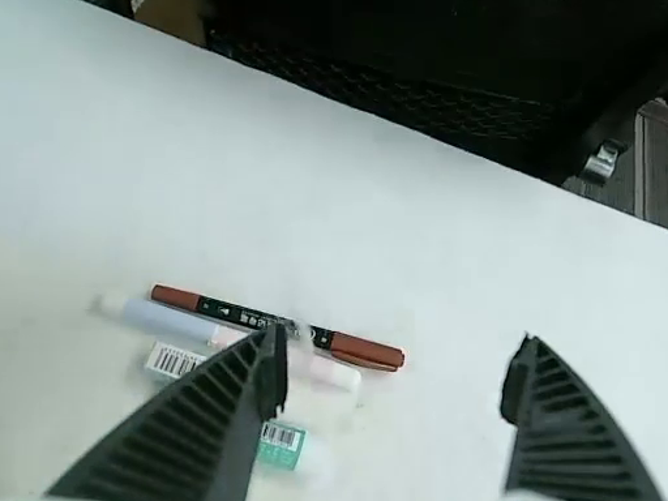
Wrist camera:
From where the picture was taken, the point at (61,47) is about 0.425 m away.
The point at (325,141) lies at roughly 0.435 m from the camera.
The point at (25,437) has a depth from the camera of 0.283 m.
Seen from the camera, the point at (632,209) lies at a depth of 1.537 m.
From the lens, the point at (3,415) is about 0.286 m away.
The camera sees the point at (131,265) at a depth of 0.345 m.
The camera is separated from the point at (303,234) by 0.385 m.
